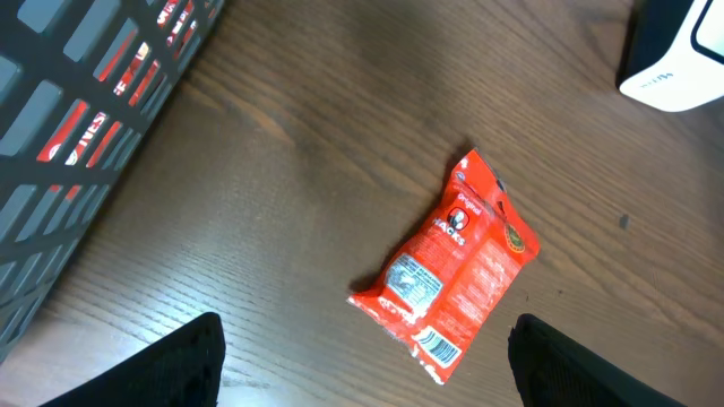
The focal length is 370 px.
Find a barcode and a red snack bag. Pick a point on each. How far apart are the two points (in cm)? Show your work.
Barcode: pixel (441, 349), depth: about 30.0 cm
Red snack bag: pixel (433, 295), depth: about 29.1 cm
Offset in the image plane: about 4.8 cm
Depth offset = 30.0 - 29.1 = 0.9 cm
Straight-line distance = sqrt(offset in the image plane^2 + depth offset^2) = sqrt(4.8^2 + 0.9^2) = 4.9 cm
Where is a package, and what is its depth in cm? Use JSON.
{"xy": [49, 152], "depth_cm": 13.6}
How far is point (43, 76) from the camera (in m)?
0.112
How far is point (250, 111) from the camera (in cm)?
29.1
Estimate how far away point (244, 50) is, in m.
0.291
